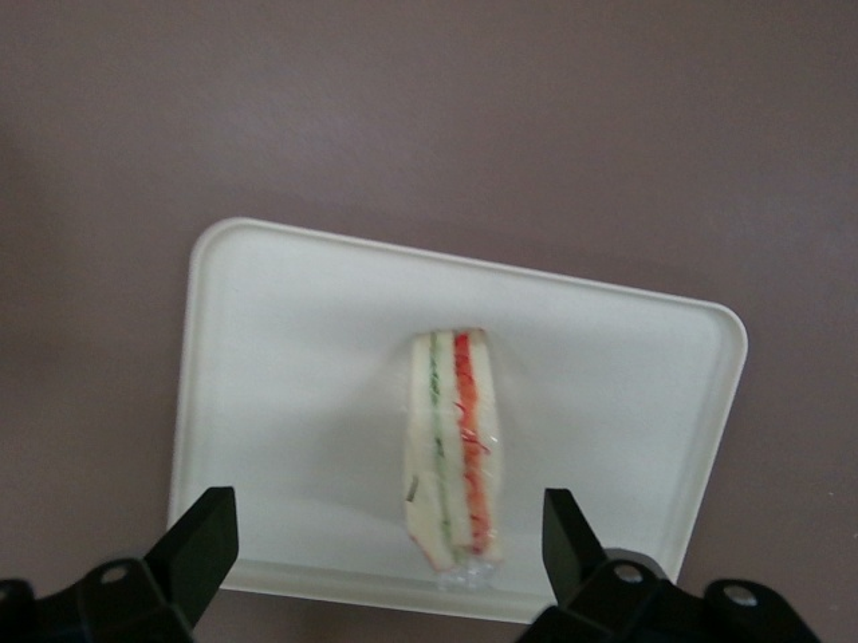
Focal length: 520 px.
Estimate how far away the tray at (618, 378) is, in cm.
37.7
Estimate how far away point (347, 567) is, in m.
0.39
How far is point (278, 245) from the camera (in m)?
0.34
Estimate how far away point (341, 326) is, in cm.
35.1
